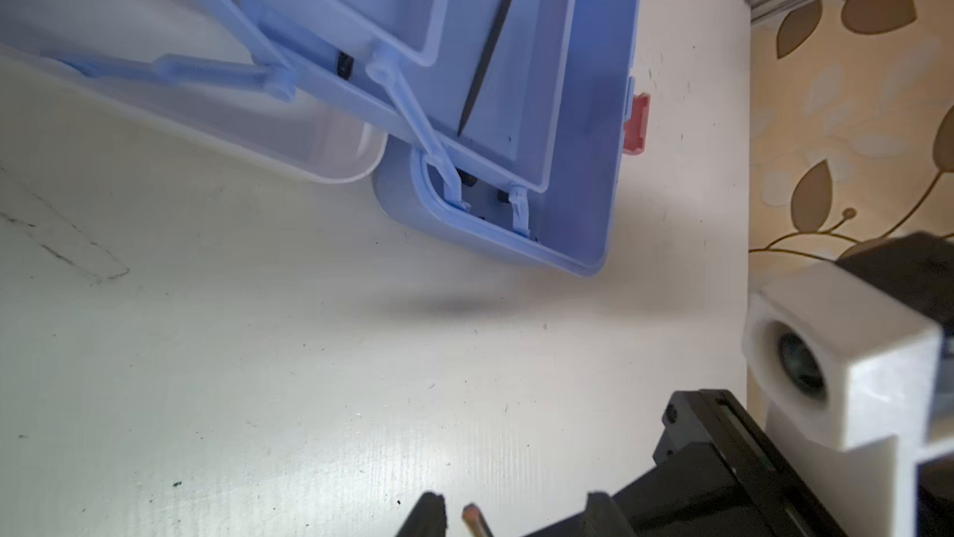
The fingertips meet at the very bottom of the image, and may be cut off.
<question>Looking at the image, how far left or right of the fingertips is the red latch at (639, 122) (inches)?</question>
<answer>Right: 4.2 inches.</answer>
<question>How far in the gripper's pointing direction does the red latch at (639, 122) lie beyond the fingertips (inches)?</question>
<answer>11.1 inches.</answer>
